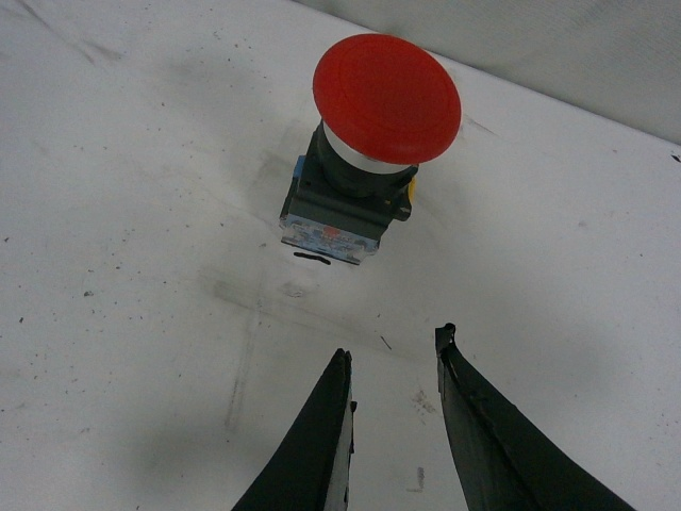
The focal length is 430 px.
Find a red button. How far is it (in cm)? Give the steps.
Position in the image: (386, 96)
Opposite edges: (334, 45), (441, 152)
Size in pixels = √((441 - 334)² + (152 - 45)²) = 151 px
Physical size ≈ 3.7 cm
Distance from the camera = focal length × physical size / size in pixels = 430 × 3.7 / 151 = 10.5 cm
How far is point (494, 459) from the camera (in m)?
0.070
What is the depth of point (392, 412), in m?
0.149
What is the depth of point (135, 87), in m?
0.172
